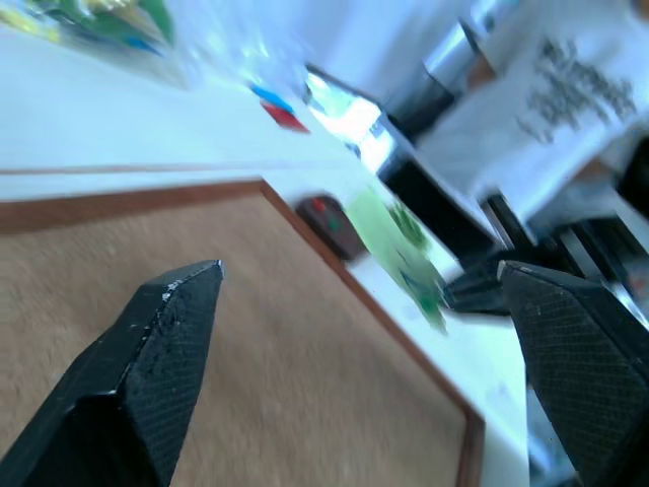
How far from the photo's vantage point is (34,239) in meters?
0.185

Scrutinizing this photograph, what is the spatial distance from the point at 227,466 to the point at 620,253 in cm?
21.0

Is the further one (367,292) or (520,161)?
(520,161)

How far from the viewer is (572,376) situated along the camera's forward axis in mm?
73

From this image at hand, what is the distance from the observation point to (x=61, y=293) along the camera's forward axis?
0.178 metres

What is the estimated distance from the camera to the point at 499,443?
0.354 metres

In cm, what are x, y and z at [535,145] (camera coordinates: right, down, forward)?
(49.9, -23.4, 93.0)

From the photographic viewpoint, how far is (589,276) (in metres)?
0.194

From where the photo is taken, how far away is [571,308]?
7.3cm

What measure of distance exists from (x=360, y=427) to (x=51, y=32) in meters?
0.381

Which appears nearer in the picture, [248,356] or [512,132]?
[248,356]

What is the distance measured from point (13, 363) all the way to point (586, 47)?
1119mm

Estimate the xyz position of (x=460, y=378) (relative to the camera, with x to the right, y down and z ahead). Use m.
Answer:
(0.135, 0.133, 0.391)

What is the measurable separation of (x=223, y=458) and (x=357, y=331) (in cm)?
16.2

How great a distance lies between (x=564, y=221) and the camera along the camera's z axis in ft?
0.686

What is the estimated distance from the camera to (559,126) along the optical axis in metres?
0.915

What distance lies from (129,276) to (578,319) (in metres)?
0.204

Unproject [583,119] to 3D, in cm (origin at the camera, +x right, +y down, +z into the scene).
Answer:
(59.9, -29.0, 90.6)

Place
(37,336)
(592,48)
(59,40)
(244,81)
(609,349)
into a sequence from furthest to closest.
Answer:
(592,48) > (244,81) > (59,40) > (37,336) > (609,349)

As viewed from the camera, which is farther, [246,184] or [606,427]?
[246,184]

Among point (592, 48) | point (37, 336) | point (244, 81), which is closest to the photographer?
point (37, 336)

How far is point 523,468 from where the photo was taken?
35.3 cm
